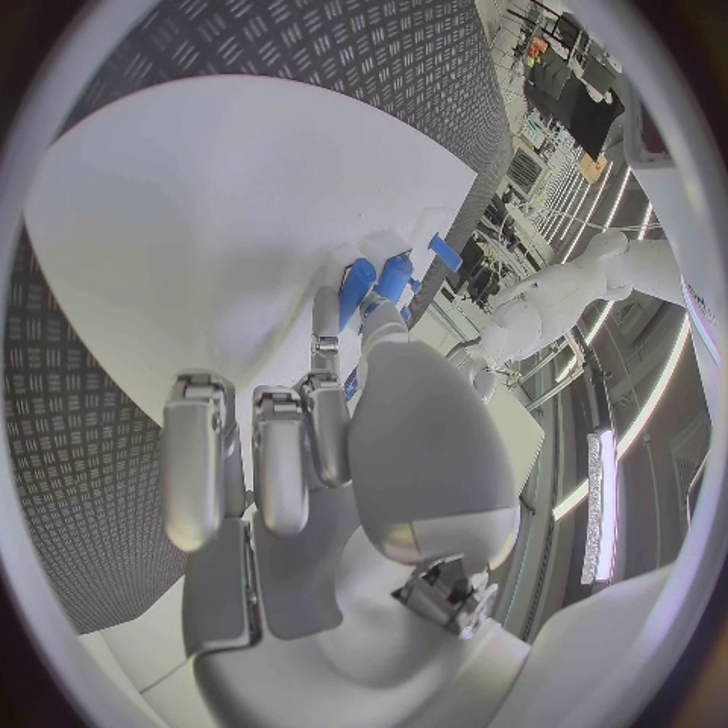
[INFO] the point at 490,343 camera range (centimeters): 33
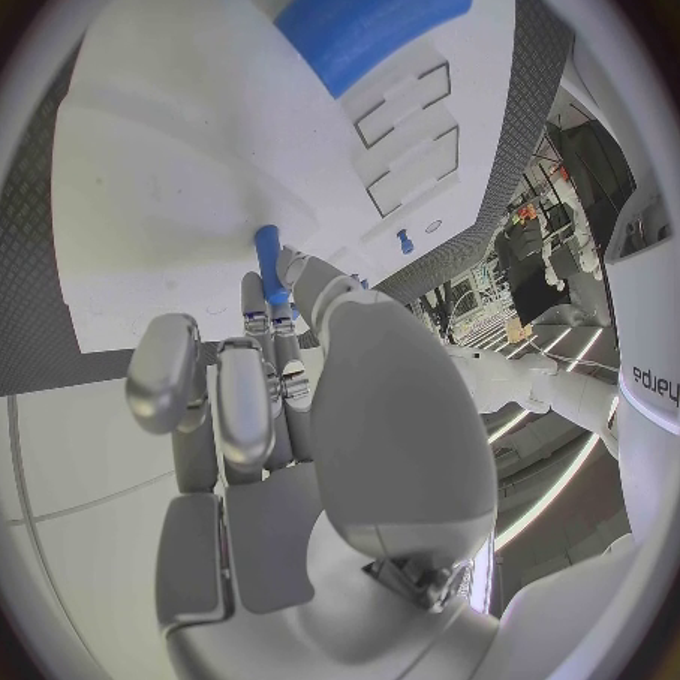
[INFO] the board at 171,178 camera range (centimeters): 6
